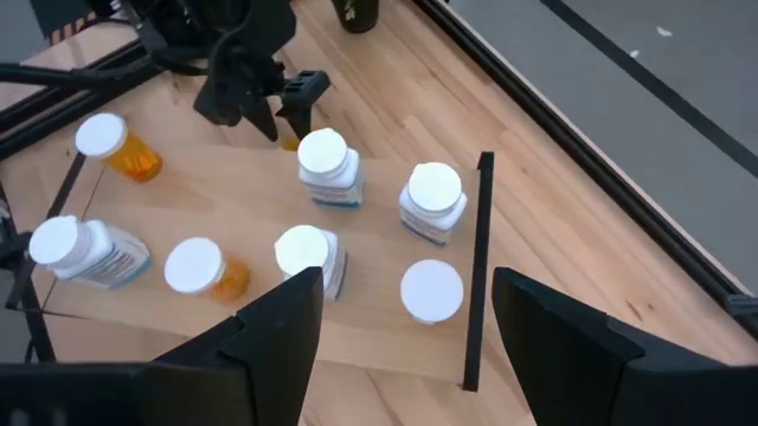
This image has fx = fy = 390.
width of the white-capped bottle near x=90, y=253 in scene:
5.5 cm
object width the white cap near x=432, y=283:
4.5 cm
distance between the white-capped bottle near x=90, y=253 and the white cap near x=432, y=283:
27.7 cm
